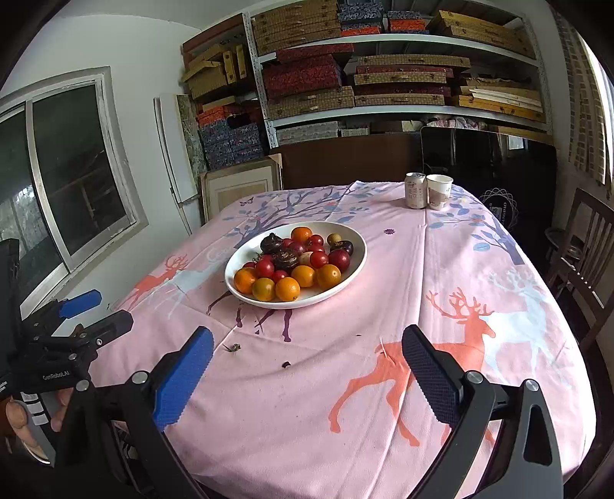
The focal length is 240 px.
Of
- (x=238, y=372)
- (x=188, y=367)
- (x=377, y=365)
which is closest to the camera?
(x=188, y=367)

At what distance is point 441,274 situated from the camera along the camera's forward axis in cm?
34.8

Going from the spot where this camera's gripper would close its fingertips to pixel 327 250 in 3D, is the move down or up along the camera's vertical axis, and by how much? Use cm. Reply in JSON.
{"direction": "up", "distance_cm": 5.9}

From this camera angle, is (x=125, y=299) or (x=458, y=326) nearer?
(x=458, y=326)

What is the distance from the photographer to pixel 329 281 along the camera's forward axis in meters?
0.352

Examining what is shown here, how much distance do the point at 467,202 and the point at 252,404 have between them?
2.251 ft

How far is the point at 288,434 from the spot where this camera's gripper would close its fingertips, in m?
0.145

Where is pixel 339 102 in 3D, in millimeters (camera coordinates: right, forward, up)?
(175, 1140, 923)

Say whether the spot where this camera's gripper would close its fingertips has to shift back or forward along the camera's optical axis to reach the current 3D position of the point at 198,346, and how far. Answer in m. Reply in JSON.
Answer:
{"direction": "back", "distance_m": 0.035}

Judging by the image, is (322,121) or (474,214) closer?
(474,214)

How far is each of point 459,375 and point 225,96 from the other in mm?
2093

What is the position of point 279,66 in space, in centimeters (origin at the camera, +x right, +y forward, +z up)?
(-16.9, 102.7, 113.5)

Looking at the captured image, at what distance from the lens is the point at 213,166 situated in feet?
5.448

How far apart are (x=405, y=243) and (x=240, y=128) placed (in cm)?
152.1

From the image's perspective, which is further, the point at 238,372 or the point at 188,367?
the point at 238,372

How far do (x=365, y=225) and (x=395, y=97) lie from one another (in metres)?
1.043

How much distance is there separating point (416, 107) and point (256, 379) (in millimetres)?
1463

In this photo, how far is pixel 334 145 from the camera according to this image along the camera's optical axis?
4.247 ft

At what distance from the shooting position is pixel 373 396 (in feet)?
0.692

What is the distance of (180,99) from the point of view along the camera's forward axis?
126.1cm

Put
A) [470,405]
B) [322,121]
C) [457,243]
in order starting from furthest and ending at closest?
[322,121], [457,243], [470,405]

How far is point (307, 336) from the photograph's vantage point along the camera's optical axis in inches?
12.07

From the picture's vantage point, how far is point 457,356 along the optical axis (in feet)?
0.728

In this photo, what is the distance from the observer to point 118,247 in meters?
1.041

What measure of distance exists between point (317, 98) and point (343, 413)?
1.464 metres

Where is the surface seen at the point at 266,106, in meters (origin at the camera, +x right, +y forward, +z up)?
(-0.269, 1.252, 0.987)

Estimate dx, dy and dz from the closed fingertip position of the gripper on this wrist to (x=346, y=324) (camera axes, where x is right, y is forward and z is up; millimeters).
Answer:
(50, 182, -49)
